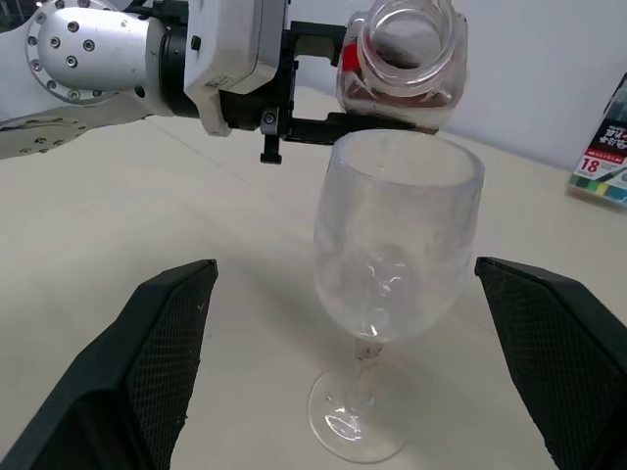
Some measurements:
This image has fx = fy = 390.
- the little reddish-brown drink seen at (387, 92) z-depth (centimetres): 16
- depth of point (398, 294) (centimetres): 15
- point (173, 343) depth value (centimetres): 7
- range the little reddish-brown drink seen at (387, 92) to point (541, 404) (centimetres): 13
